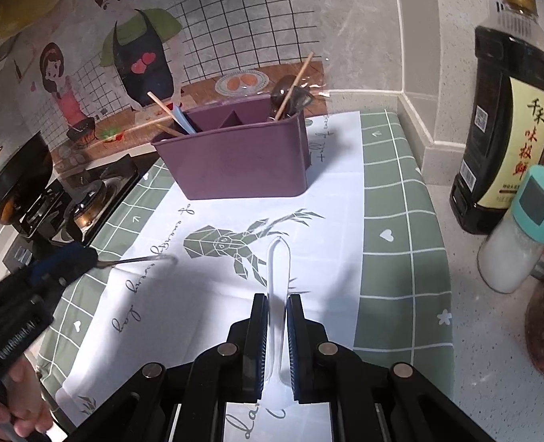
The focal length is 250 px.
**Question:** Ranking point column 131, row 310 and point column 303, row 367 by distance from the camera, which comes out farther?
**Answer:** point column 131, row 310

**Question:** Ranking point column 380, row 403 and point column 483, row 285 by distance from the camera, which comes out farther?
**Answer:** point column 483, row 285

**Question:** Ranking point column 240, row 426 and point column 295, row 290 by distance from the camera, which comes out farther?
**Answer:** point column 295, row 290

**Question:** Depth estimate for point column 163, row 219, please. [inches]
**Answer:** approx. 13.1 in

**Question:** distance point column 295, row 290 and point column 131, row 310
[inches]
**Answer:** approx. 7.4 in

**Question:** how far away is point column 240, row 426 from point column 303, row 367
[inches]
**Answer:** approx. 5.2 in

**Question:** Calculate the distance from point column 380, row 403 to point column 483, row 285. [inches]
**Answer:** approx. 7.9 in

